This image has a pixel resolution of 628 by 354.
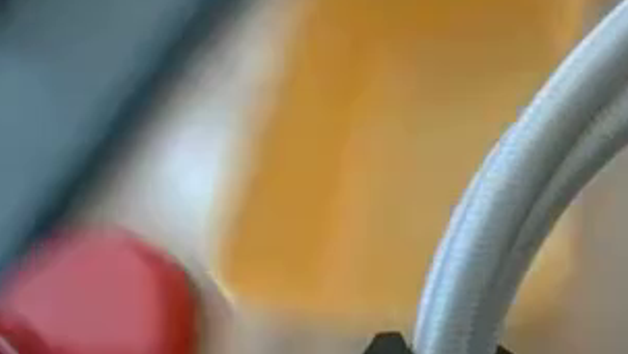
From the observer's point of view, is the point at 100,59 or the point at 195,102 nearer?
the point at 195,102

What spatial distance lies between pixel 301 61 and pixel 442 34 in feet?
0.294

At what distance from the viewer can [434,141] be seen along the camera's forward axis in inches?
14.07

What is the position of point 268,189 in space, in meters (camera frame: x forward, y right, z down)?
(0.322, -0.020, 0.007)

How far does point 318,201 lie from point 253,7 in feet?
0.631

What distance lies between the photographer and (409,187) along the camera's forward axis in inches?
13.80

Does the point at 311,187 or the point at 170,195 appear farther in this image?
the point at 170,195

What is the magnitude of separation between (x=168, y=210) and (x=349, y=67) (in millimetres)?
144

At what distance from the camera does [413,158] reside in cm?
35.9

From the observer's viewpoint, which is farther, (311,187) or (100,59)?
(100,59)

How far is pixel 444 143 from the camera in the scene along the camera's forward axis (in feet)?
1.163

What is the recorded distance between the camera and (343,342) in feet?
1.063

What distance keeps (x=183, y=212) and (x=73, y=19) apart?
6.641 ft

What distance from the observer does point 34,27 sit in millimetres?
2349

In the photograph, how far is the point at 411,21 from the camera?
383 millimetres

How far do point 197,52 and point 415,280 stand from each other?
0.252 meters

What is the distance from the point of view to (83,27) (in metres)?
2.215

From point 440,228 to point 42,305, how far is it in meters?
0.231

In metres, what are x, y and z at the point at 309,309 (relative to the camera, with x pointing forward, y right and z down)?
(0.305, -0.001, 0.061)

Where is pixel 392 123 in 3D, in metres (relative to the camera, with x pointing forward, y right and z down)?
(0.375, 0.045, -0.029)

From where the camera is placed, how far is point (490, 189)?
0.080 meters

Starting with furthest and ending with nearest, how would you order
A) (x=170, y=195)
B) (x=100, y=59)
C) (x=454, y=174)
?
(x=100, y=59) → (x=170, y=195) → (x=454, y=174)

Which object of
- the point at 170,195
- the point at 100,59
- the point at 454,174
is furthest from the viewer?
the point at 100,59
